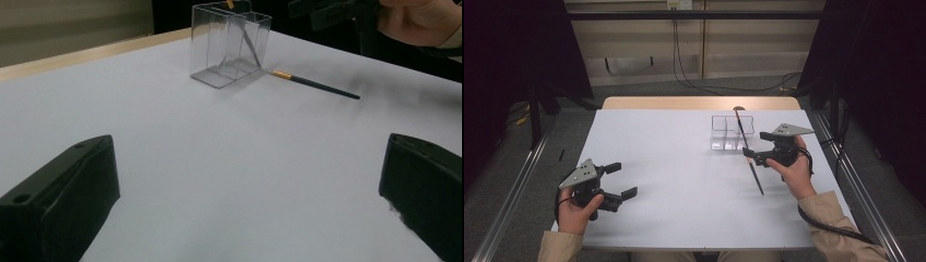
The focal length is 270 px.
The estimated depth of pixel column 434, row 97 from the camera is 0.461 meters.
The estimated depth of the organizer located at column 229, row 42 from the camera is 0.355 meters.
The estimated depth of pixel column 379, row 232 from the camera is 0.219 meters.
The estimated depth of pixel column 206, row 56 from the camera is 0.373 meters.
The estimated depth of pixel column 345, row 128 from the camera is 0.342 meters.
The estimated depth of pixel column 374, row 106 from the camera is 0.406 meters.
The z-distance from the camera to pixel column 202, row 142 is 0.280 meters.
